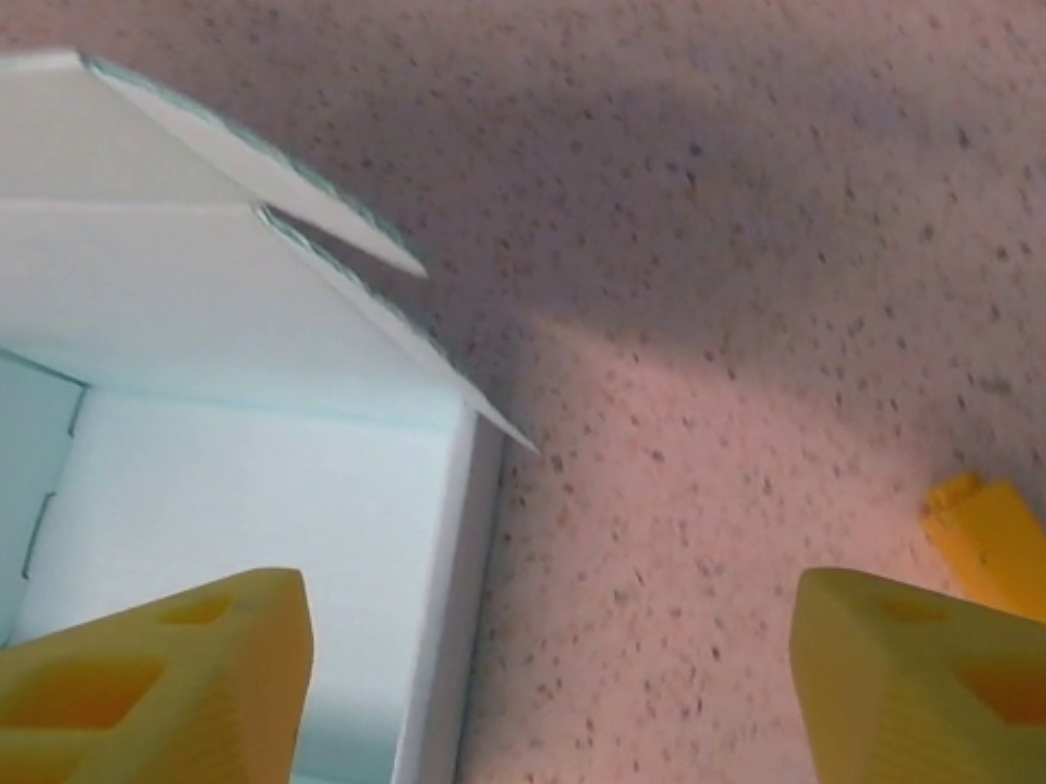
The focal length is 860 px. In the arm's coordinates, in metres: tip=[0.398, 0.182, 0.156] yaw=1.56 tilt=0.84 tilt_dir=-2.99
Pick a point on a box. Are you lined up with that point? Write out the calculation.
Box: at (229, 504)
Spot straight below the gripper: (645, 617)
Offset right in the image ≈ -0.125 m
Offset up in the image ≈ 0.033 m
Image right, in the arm's axes = (cos(yaw), sin(yaw)) = (cos(1.56), sin(1.56)) = (0.011, 1.000)
Image up, in the arm's axes = (-sin(yaw), cos(yaw)) = (-1.000, 0.011)
Move = offset right × image right + offset up × image up = -0.125 × (0.011, 1.000) + 0.033 × (-1.000, 0.011) = (-0.034, -0.125) m
Target = tip + move = (0.398, 0.182) + (-0.034, -0.125) = (0.364, 0.057) m
Distance to move = √((-0.034)² + (-0.125)²) = 0.130 m
Lined up (within 0.02 m)? 0.130 ≥ 0.02, so no
